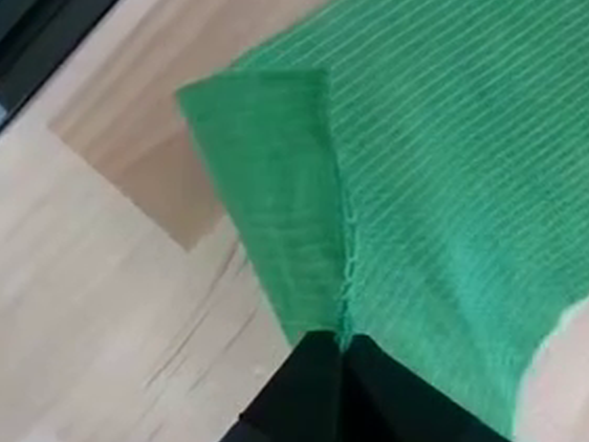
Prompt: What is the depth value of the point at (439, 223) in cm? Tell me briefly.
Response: The point at (439, 223) sits 16.6 cm from the camera.

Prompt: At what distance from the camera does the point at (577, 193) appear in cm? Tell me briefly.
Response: Measured from the camera, the point at (577, 193) is 17.4 cm away.

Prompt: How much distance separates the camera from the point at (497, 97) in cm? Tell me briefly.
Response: From the viewpoint of this photo, the point at (497, 97) is 16.9 cm away.

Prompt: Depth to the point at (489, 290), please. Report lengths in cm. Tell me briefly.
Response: The point at (489, 290) has a depth from the camera of 17.2 cm.

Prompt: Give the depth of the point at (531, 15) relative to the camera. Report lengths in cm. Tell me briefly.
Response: Seen from the camera, the point at (531, 15) lies at a depth of 17.0 cm.

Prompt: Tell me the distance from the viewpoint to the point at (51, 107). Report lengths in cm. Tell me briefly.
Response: The point at (51, 107) is at a depth of 16.3 cm.

